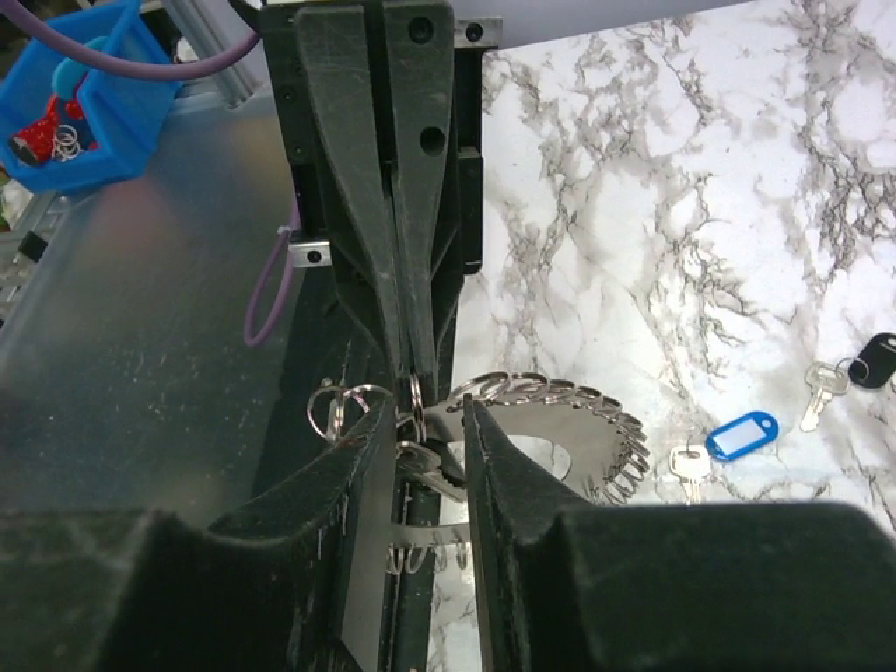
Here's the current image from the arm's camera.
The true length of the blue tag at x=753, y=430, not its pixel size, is 48 millimetres.
